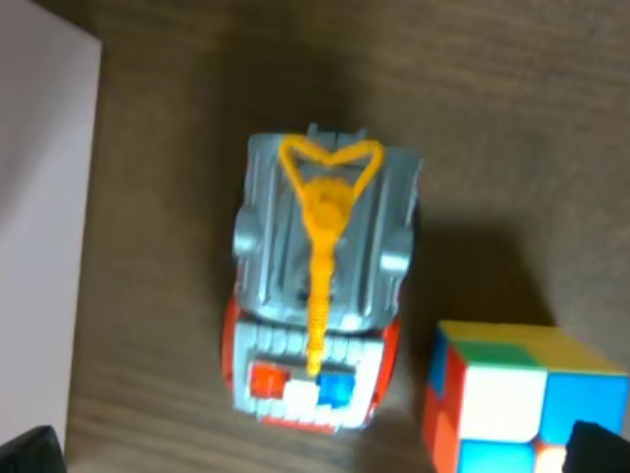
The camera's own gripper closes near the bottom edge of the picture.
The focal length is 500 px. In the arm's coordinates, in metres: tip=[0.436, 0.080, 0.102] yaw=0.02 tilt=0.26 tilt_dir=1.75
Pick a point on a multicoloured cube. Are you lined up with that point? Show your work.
Multicoloured cube: at (520, 382)
Going straight down, the gripper lands at: (306, 378)
Gap right in the image ~ 0.065 m
Gap up in the image ~ -0.008 m
Image right, in the arm's axes = (cos(yaw), sin(yaw)) = (cos(0.02), sin(0.02)) = (1.000, 0.020)
Image up, in the arm's axes = (-sin(yaw), cos(yaw)) = (-0.020, 1.000)
Move = gap right * image right + gap up * image up = 0.065 * (1.000, 0.020) + (-0.008) * (-0.020, 1.000) = (0.065, -0.007) m
Goal = tip + move = (0.436, 0.080) + (0.065, -0.007) = (0.501, 0.073) m
Distance to move = sqrt(0.065**2 + (-0.007)**2) = 0.065 m
Lined up (within 0.02 m)? 0.065 >= 0.02, so no
